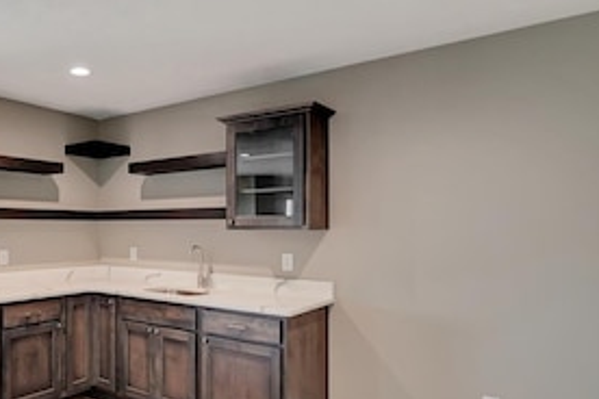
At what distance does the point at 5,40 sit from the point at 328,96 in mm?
2086

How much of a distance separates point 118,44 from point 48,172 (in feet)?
5.51

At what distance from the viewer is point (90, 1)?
95.7 inches

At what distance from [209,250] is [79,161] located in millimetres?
1577

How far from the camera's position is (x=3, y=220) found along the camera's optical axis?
379 centimetres

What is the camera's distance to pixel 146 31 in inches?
112

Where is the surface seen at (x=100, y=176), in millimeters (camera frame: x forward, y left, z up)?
(4714, 1916, 219)

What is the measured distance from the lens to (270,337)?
10.4ft

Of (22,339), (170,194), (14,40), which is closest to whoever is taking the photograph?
(14,40)

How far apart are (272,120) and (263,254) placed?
0.98 meters

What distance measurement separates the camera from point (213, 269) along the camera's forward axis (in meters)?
4.09

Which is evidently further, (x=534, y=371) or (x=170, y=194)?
(x=170, y=194)

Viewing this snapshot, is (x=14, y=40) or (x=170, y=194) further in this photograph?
(x=170, y=194)

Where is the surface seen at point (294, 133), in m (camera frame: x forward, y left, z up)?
(3.61, 0.09, 0.42)

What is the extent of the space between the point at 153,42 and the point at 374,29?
123 centimetres

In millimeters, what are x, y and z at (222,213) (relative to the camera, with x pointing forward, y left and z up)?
(4054, 641, -120)

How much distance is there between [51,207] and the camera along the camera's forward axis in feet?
13.9

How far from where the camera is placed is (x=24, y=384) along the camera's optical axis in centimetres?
324

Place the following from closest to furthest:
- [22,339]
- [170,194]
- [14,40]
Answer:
[14,40], [22,339], [170,194]

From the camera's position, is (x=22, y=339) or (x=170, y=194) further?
(x=170, y=194)

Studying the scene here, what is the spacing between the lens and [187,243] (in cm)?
422

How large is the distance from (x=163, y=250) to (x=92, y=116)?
1476mm

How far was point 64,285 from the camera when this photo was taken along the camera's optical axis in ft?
13.5
